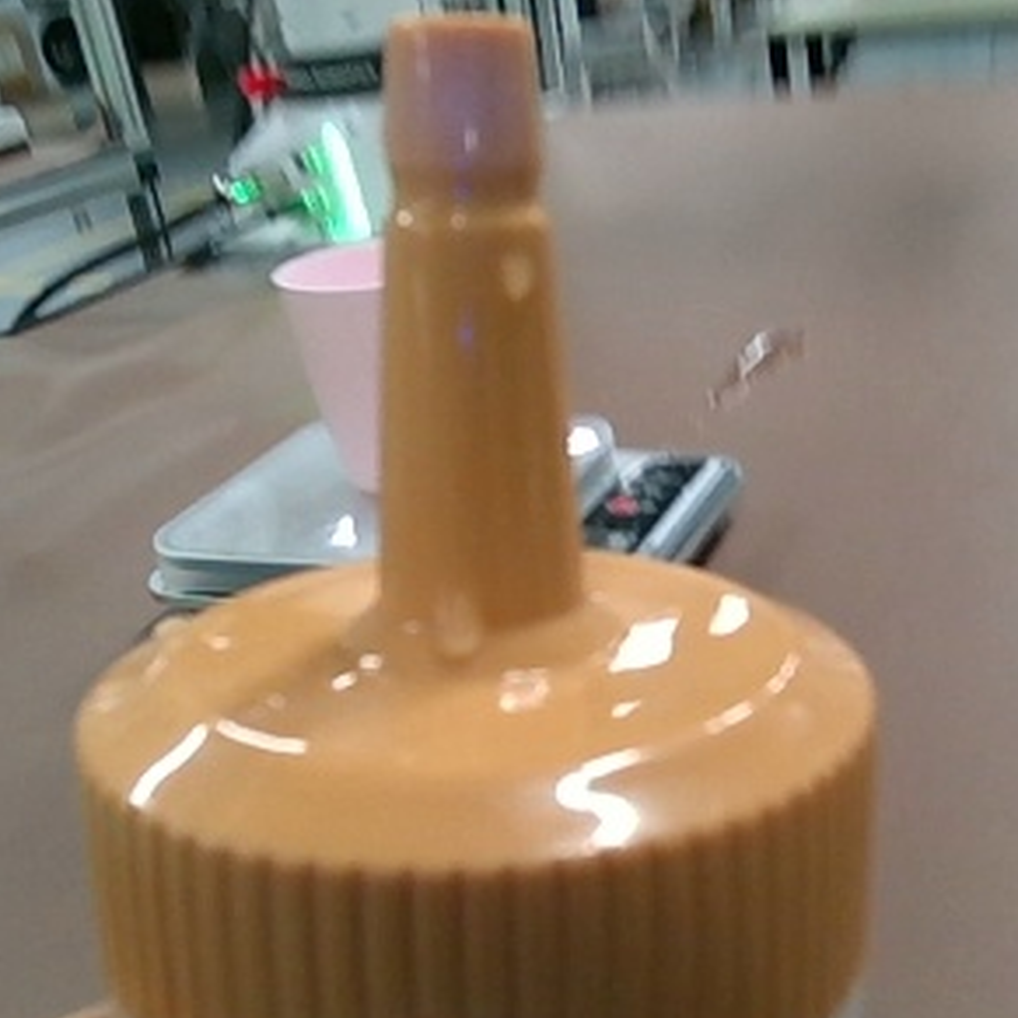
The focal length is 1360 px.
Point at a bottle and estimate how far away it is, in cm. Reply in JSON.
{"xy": [481, 827], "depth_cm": 7.7}
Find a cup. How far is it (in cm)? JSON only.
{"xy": [334, 285], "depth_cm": 50.0}
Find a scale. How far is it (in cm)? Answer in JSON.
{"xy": [285, 519], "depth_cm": 50.9}
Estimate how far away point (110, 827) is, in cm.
8.5
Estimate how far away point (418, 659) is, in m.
0.090
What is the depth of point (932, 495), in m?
0.553
